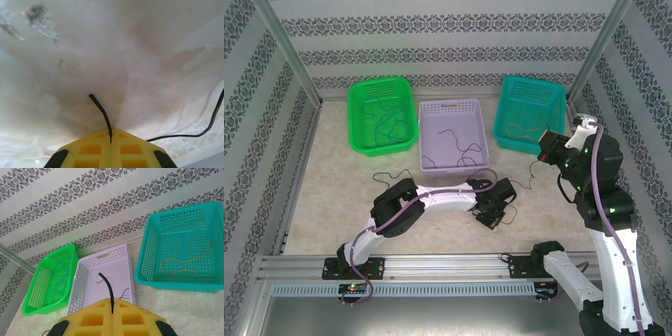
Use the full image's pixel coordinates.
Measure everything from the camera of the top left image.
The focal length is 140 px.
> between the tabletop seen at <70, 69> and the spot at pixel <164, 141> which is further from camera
the spot at pixel <164, 141>
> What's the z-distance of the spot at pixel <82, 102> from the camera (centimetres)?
6 centimetres
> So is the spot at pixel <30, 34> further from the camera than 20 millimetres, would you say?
yep
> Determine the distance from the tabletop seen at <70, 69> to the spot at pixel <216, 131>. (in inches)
7 inches
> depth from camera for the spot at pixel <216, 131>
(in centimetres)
16 centimetres
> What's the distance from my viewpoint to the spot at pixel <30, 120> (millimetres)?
62 millimetres
